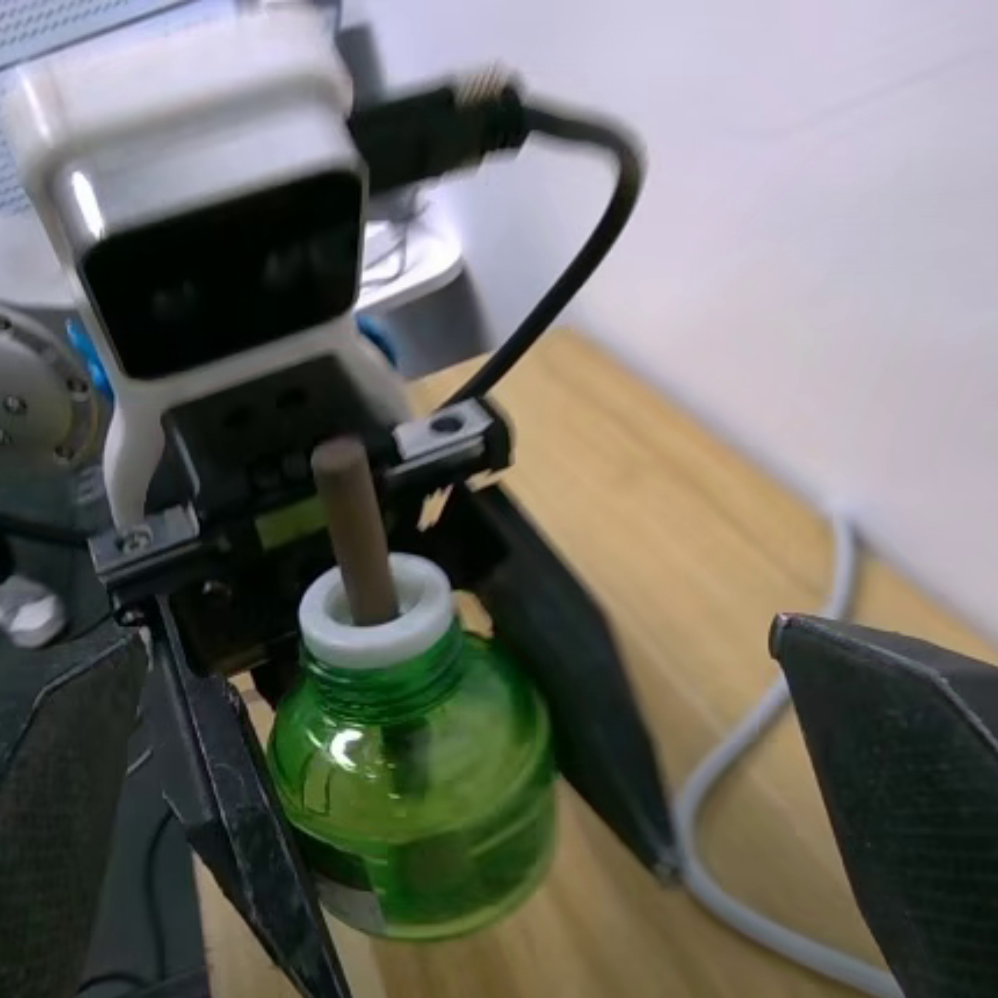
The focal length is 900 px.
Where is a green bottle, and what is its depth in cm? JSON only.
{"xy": [411, 778], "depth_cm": 11.8}
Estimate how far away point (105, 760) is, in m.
0.09
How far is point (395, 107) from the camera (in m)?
0.14
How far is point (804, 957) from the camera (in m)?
0.26
